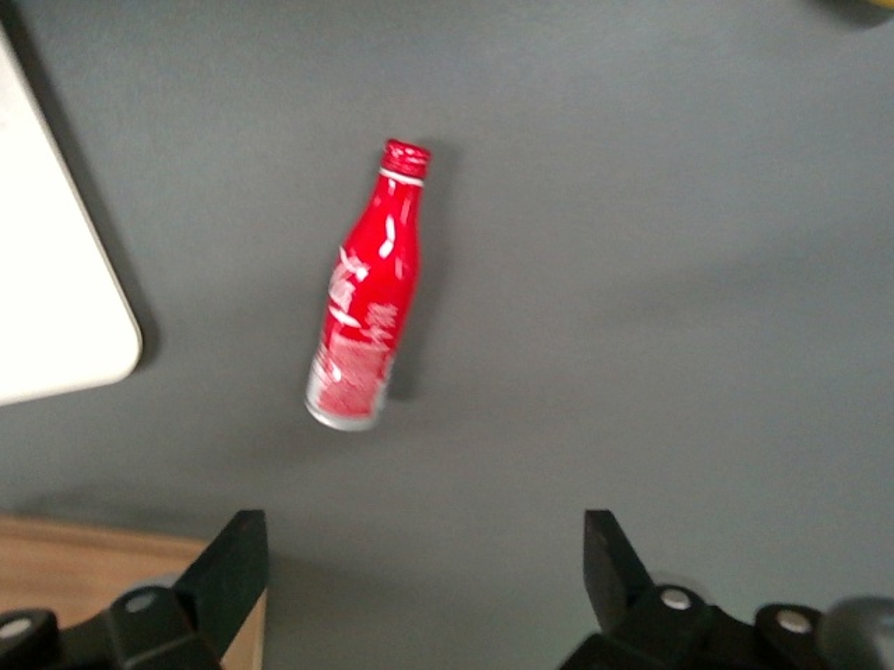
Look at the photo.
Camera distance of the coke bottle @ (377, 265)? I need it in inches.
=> 12.7 inches.
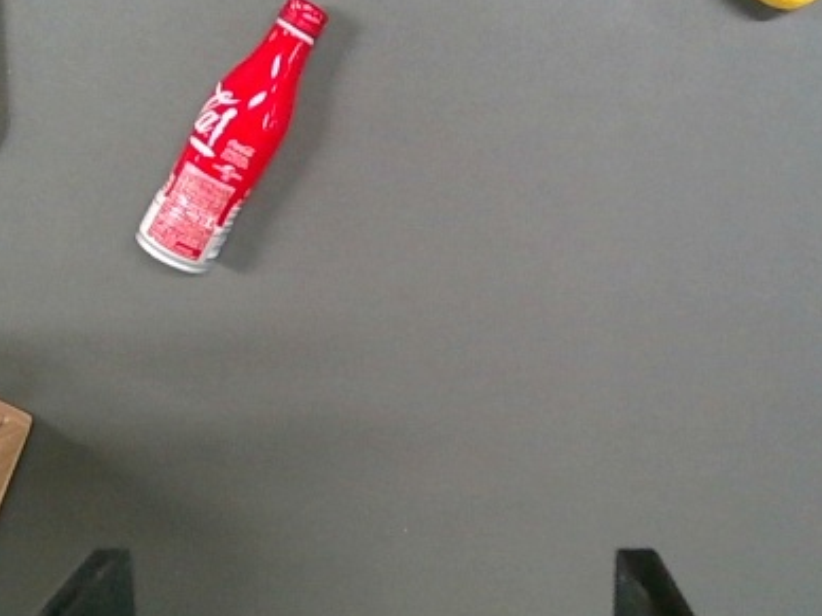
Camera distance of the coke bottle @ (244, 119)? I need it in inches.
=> 19.9 inches.
